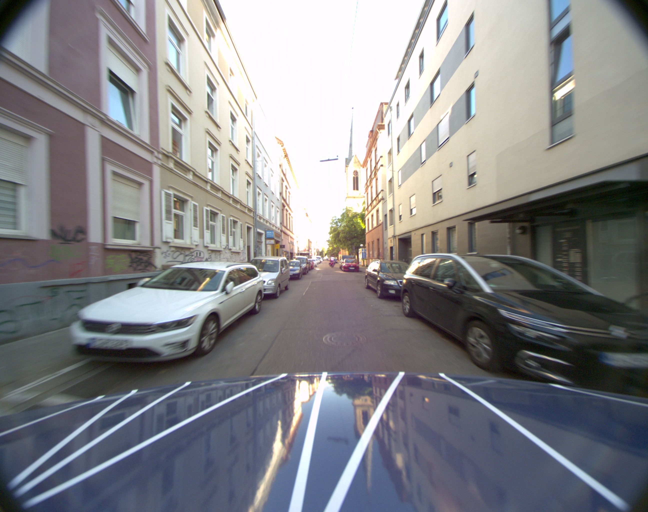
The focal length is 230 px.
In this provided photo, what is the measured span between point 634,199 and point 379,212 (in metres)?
22.1

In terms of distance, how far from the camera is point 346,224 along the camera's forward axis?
4510 cm

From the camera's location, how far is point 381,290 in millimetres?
8130

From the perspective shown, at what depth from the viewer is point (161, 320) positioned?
336 centimetres

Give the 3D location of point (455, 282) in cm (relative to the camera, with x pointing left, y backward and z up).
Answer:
(-216, -378, -40)

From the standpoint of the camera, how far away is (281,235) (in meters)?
27.2

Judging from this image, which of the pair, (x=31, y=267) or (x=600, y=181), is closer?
(x=31, y=267)

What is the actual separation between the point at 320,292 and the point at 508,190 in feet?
26.8

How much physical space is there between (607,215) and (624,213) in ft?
1.18

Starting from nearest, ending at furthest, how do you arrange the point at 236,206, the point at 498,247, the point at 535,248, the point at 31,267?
1. the point at 31,267
2. the point at 535,248
3. the point at 498,247
4. the point at 236,206

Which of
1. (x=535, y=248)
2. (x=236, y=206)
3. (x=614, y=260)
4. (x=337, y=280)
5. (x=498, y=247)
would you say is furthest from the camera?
(x=337, y=280)

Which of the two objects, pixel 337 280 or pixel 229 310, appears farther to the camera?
pixel 337 280

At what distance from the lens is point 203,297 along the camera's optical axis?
435 cm

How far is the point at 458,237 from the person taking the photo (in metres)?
10.5

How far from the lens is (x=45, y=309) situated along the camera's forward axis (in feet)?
14.9

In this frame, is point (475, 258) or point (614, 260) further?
point (475, 258)

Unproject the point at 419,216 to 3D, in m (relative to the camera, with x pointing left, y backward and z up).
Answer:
(-6.19, -14.94, 2.77)

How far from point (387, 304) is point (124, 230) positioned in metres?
8.74

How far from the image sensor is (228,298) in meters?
4.48

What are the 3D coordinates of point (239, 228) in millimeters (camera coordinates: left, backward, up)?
(5561, -14758, 1964)

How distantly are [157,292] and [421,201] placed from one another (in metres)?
14.6

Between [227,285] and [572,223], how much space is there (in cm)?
842

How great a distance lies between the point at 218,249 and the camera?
11.8 metres
